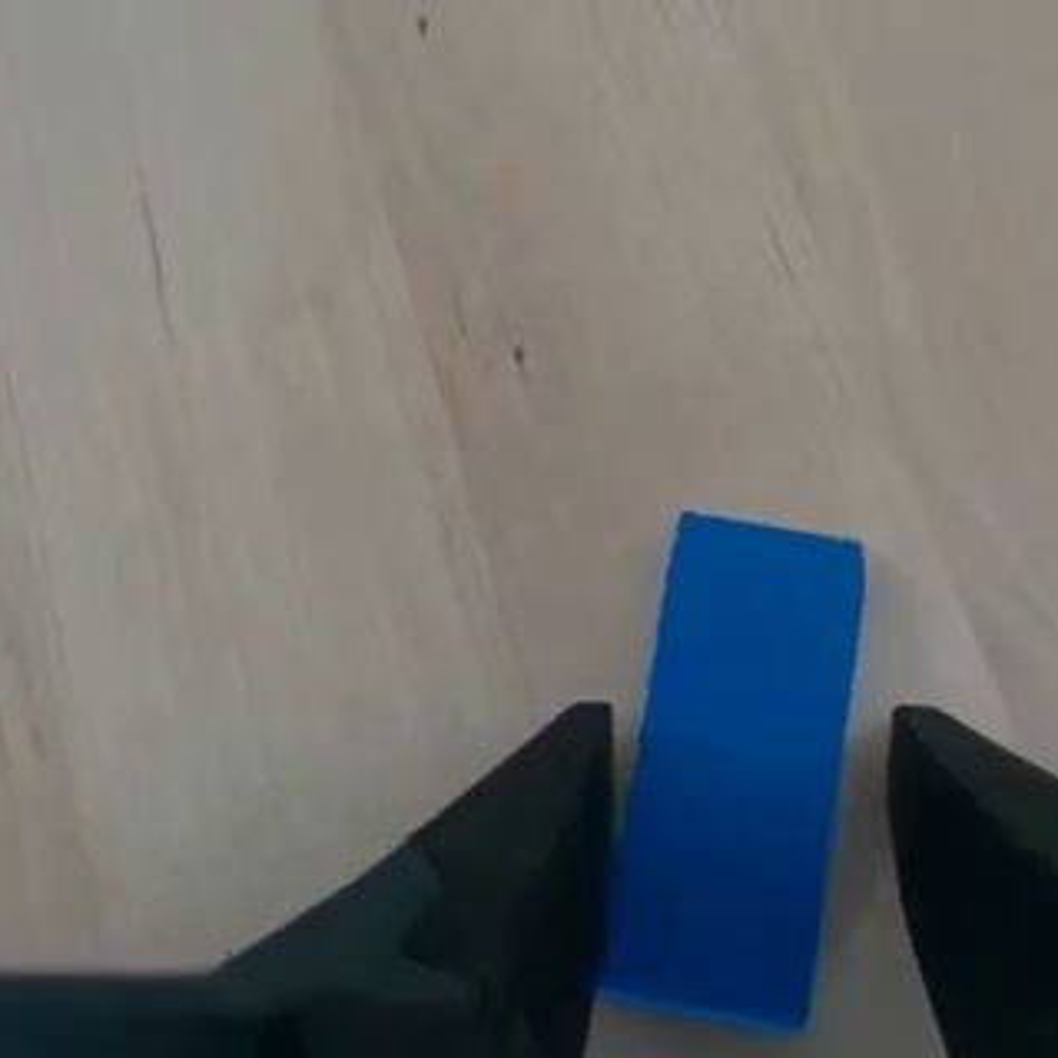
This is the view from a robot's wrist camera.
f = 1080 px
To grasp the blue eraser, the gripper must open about 19 millimetres.
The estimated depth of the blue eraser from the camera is 101 millimetres.
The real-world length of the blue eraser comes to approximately 47 millimetres.
